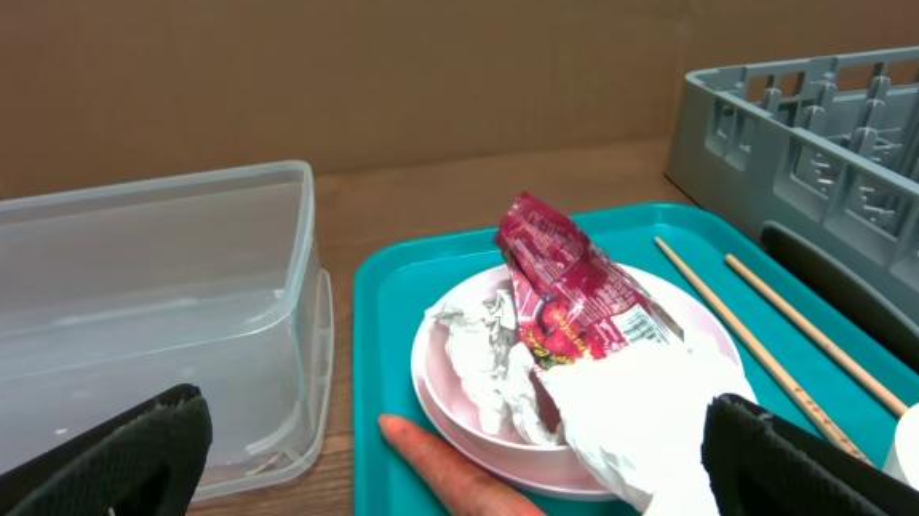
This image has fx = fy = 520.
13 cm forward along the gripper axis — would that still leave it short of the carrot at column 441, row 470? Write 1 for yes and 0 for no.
0

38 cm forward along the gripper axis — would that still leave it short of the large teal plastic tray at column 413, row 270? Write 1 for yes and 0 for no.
0

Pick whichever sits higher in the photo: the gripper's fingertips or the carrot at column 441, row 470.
The gripper's fingertips.

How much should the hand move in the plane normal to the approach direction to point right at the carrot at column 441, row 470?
Left: 0.7 cm and down: 13.5 cm.

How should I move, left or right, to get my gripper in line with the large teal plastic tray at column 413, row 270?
Left.

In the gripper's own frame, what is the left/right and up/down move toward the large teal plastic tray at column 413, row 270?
Left: 3.7 cm and down: 14.4 cm.

